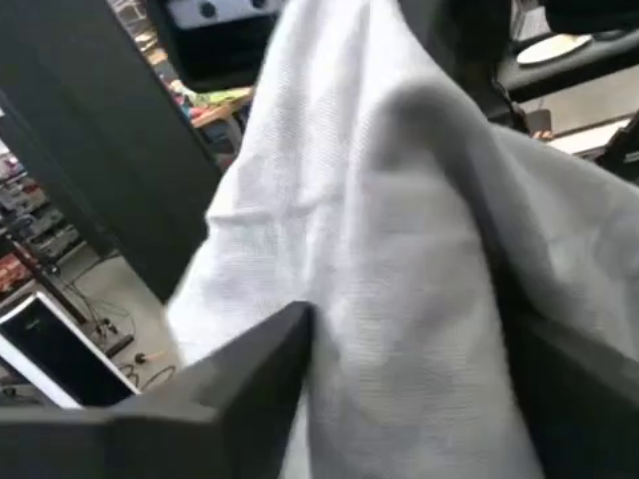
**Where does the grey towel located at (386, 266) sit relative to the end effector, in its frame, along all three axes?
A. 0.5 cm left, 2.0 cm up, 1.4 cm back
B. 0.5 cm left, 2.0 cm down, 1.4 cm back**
A

